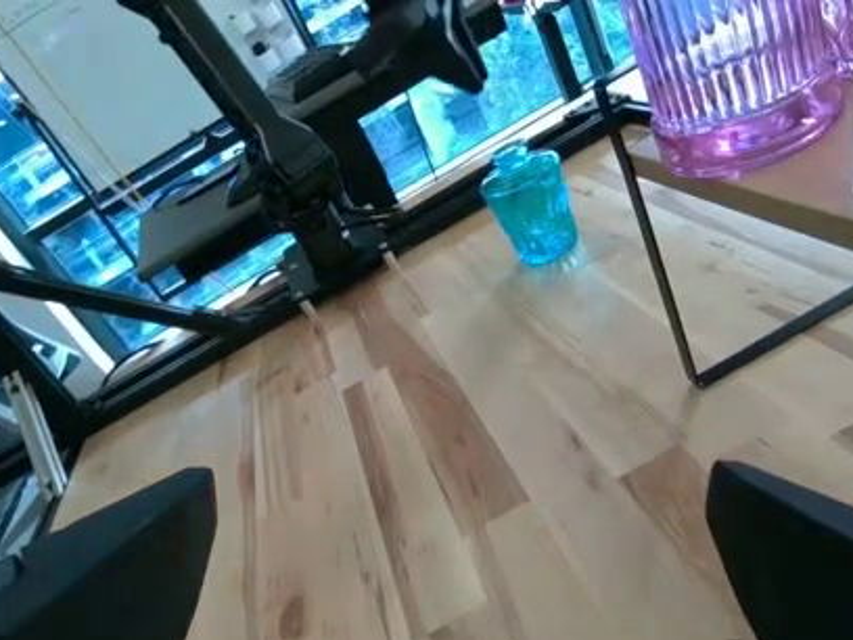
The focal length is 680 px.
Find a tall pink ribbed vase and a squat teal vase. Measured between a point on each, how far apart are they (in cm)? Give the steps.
Tall pink ribbed vase: pixel (736, 63), depth ≈ 23.0 cm
Squat teal vase: pixel (523, 189), depth ≈ 56.2 cm
Gap in the image plane ≈ 5.0 cm
Depth gap = 56.2 − 23.0 = 33.2 cm
Distance = √(gap in the image plane² + depth gap²) = √(5.0² + 33.2²) = 33.6 cm
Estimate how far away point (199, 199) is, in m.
1.342
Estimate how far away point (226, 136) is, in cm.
327.7
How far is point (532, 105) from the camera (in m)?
3.510
